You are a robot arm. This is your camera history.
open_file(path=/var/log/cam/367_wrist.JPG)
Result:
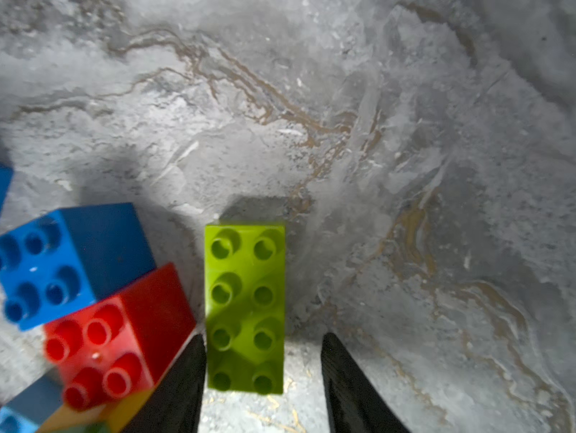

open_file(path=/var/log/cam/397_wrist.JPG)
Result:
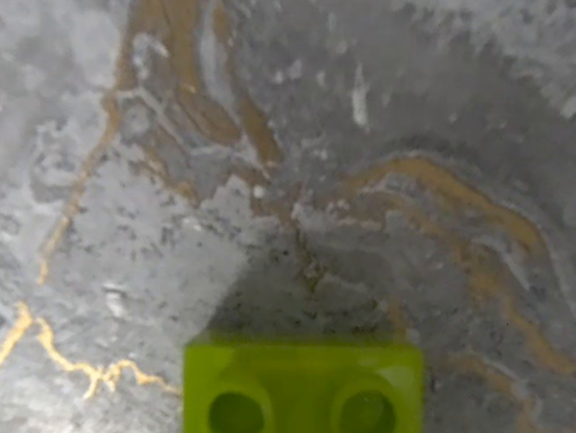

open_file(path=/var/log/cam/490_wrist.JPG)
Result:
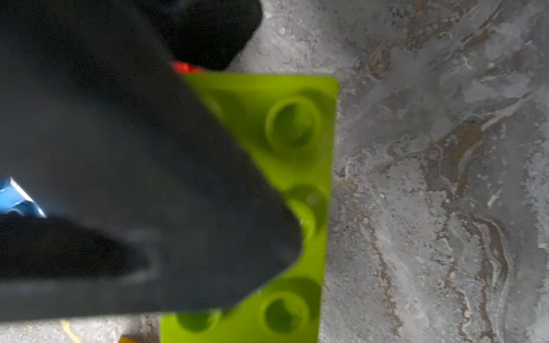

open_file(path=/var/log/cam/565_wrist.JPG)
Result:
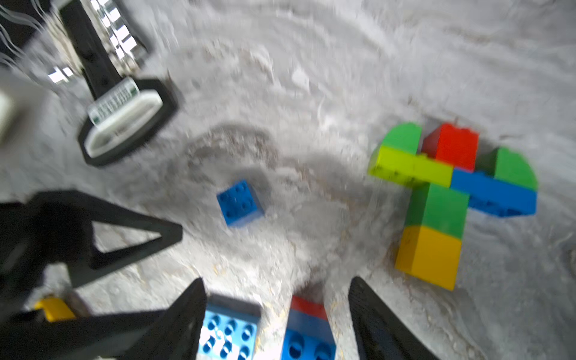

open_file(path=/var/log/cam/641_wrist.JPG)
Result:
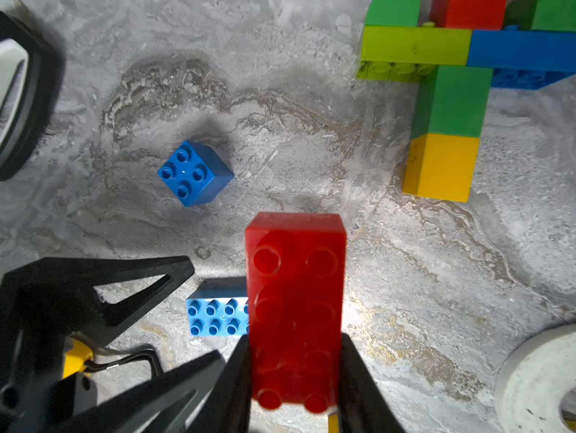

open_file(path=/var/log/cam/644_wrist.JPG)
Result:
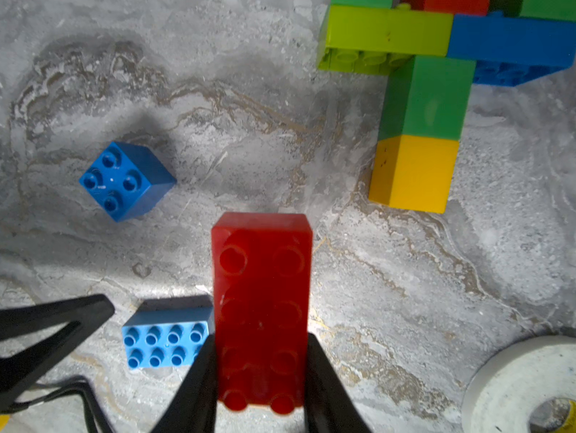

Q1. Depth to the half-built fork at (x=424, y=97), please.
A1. About 14.0 centimetres.

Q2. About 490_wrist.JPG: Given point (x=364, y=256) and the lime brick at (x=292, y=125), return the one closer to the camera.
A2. The lime brick at (x=292, y=125).

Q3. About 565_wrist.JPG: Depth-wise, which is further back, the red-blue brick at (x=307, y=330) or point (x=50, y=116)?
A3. Point (x=50, y=116).

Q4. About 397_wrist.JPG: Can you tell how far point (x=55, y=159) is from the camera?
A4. About 9.0 centimetres.

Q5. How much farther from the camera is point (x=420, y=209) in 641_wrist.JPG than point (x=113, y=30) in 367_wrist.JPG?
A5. 8.7 centimetres.

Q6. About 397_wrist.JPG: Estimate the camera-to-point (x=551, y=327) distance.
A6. About 9.3 centimetres.

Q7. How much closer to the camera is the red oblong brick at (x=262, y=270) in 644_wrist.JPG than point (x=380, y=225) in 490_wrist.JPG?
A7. 10.3 centimetres.

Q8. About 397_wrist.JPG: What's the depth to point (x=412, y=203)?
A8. About 9.0 centimetres.

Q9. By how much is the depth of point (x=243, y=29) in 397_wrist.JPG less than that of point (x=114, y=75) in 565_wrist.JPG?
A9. 19.4 centimetres.

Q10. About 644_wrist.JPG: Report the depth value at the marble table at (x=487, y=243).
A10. About 19.1 centimetres.

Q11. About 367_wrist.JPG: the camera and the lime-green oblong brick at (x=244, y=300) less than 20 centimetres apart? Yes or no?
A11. Yes.

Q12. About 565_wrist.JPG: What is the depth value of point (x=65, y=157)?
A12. About 27.4 centimetres.

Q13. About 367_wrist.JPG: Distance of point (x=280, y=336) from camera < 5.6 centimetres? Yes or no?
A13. No.

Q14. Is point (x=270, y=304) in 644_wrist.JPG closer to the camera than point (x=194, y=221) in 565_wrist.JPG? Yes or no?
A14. Yes.

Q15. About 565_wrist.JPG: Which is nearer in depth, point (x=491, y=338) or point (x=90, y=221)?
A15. Point (x=90, y=221).

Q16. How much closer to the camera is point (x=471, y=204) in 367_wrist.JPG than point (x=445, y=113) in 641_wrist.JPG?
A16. 3.8 centimetres.

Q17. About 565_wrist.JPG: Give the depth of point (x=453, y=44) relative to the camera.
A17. About 25.0 centimetres.

